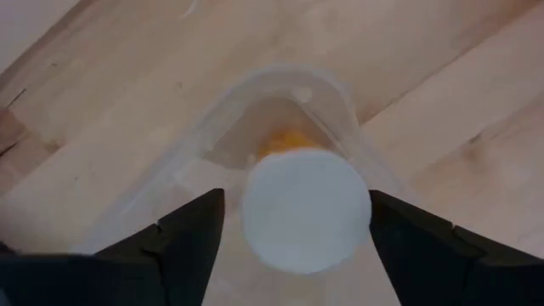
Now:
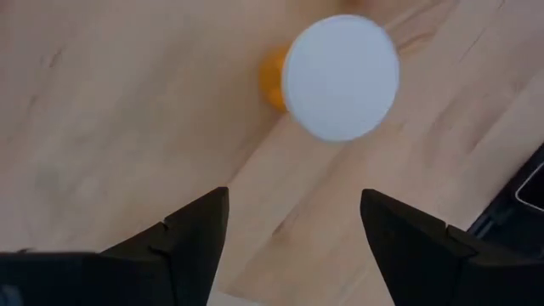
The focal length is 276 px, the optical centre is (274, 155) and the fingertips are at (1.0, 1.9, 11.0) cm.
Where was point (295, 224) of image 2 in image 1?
[492, 143]
